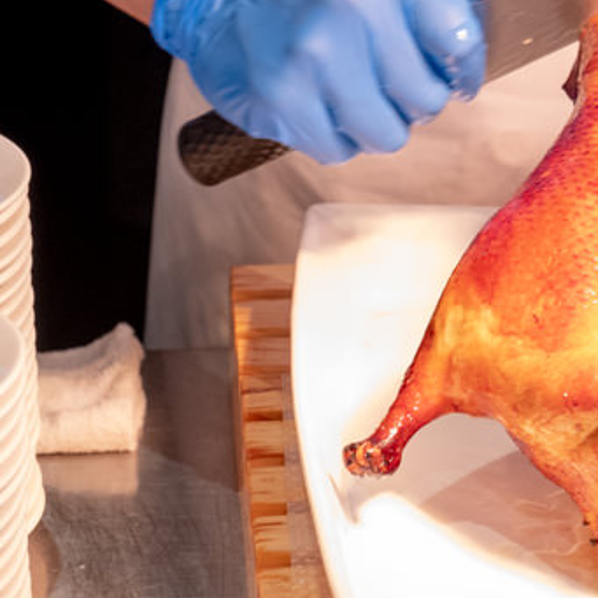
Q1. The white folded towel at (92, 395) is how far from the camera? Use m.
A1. The camera is 1.159 m from the white folded towel at (92, 395).

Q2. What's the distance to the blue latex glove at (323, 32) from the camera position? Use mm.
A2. Somewhere near 1111 mm.

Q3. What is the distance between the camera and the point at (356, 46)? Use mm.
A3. The depth is 1116 mm.

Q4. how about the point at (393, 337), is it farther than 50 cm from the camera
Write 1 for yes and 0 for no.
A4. 1

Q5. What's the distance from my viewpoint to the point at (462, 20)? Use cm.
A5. 112.2 cm or so.

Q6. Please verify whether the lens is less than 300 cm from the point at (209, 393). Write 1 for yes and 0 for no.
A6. 1

